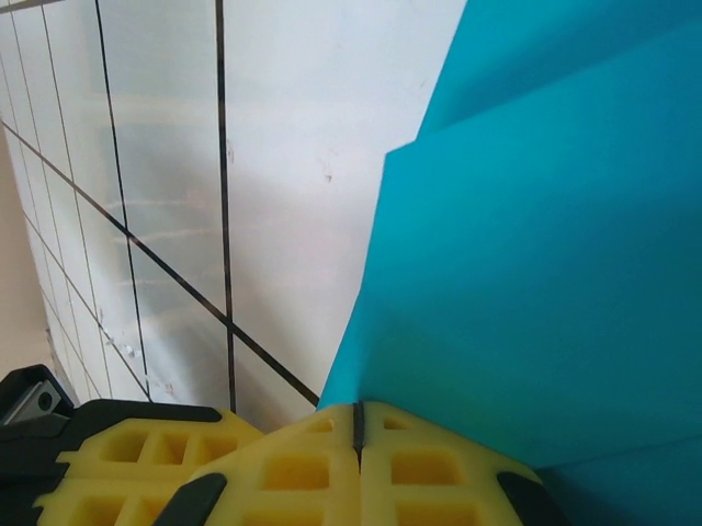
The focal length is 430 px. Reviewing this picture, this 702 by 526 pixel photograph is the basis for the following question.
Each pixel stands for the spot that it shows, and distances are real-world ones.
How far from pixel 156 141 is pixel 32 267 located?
1.789ft

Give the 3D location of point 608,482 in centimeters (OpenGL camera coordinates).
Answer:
(3.5, -2.9, -5.8)

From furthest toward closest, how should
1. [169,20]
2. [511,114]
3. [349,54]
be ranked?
[169,20]
[349,54]
[511,114]

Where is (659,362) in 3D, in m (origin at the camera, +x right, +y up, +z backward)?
(0.036, -0.011, -0.049)

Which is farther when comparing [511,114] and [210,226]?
[210,226]

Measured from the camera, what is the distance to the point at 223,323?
14.5cm

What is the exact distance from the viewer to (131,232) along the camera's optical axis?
201 millimetres

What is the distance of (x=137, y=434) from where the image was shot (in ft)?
0.378

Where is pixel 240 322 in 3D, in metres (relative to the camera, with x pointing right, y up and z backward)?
(-0.034, -0.017, -0.134)

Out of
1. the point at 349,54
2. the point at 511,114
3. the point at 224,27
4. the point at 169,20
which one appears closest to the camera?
the point at 511,114

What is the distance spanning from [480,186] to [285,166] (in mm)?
52

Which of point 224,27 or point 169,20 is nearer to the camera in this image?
point 224,27

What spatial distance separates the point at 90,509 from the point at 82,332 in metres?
0.334

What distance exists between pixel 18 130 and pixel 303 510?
484 millimetres

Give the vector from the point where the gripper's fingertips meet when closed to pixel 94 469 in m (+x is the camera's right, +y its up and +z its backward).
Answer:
(-0.063, -0.014, -0.010)

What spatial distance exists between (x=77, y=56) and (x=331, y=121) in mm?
188

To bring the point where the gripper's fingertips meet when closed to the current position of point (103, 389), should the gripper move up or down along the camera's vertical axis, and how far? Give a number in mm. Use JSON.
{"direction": "down", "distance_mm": 68}

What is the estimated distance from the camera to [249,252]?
12.0 centimetres

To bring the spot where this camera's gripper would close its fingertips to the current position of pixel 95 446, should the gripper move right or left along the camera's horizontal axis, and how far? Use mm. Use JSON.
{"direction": "left", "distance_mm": 67}

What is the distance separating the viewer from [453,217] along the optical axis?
6.5 cm

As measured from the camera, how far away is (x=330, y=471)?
0.212ft

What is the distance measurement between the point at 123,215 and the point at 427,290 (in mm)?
181

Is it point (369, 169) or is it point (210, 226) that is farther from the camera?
point (210, 226)

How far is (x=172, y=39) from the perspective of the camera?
0.126 meters

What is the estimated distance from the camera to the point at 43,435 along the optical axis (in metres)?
0.112

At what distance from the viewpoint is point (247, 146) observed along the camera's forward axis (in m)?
0.109

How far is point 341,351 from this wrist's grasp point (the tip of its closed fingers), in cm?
1.7
